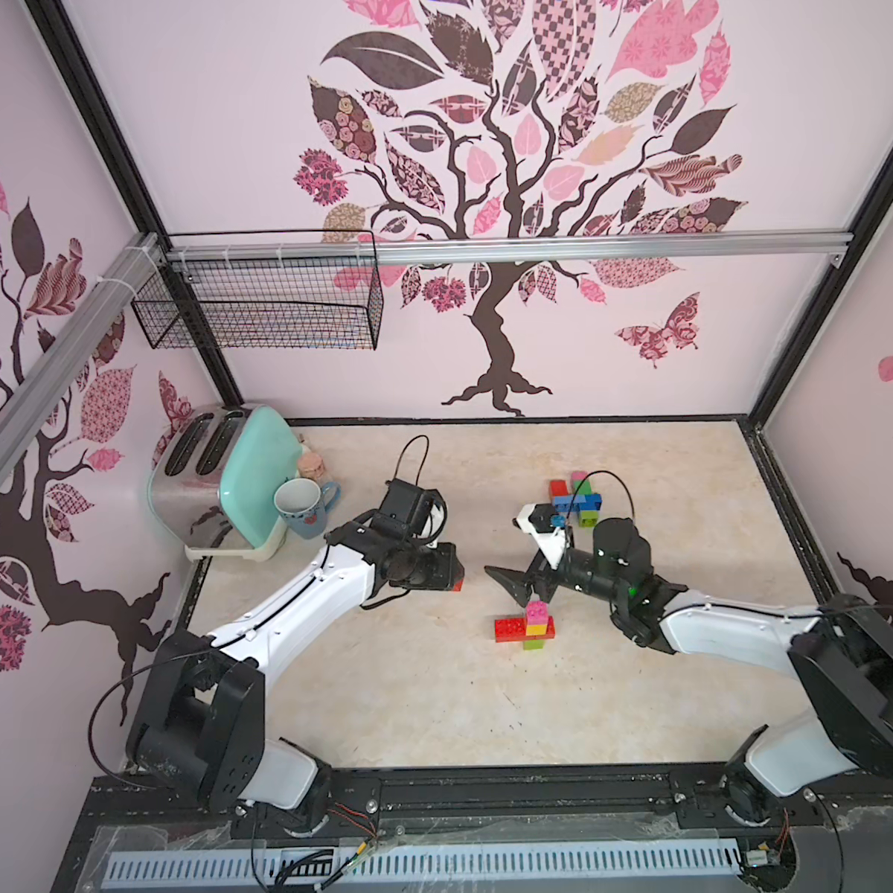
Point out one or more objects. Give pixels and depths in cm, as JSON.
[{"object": "mint green toaster", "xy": [243, 454], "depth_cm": 92.7}, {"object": "blue floral mug", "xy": [301, 500], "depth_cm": 100.5}, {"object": "pink patterned small jar", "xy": [311, 465], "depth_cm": 101.5}]
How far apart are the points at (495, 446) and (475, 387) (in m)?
0.14
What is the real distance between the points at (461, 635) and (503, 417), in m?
0.54
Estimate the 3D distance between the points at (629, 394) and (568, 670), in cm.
65.1
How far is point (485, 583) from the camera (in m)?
0.98
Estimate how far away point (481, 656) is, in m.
0.90
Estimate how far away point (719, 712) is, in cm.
83.4
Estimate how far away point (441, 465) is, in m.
1.16
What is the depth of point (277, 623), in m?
0.49
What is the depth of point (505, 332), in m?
1.12
